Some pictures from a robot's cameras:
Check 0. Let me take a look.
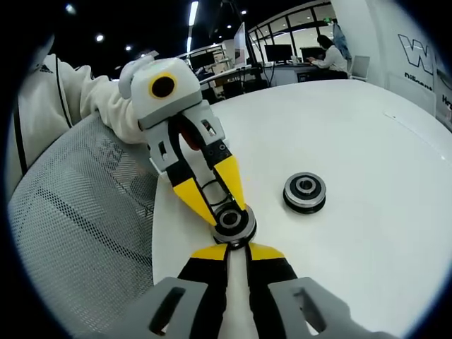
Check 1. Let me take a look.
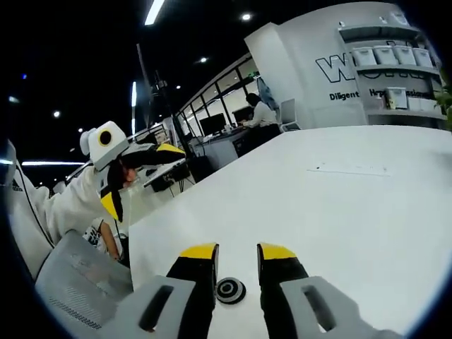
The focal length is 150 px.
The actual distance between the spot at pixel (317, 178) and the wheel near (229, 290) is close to 346 mm.
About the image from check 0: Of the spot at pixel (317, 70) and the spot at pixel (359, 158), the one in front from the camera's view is the spot at pixel (359, 158).
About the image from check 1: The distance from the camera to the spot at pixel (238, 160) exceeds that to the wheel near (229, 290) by 647 mm.
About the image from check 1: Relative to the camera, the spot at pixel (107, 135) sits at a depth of 174 mm.
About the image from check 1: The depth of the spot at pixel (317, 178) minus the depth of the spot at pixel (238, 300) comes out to 216 mm.
